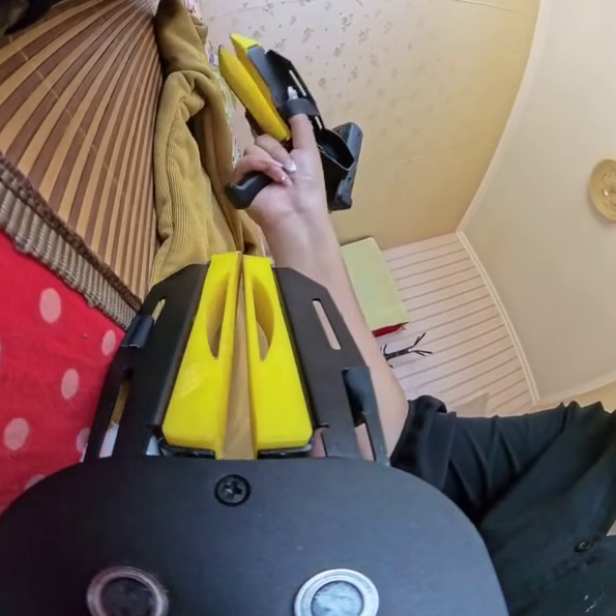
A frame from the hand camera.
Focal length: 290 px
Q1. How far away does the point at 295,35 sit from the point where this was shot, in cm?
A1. around 121.8 centimeters

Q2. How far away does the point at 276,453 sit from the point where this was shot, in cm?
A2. around 6.6 centimeters

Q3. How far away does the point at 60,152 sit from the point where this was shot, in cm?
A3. around 6.1 centimeters

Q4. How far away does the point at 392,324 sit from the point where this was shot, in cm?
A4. around 287.3 centimeters

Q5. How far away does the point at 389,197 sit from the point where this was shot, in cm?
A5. around 270.5 centimeters

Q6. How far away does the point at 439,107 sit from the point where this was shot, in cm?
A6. around 190.3 centimeters

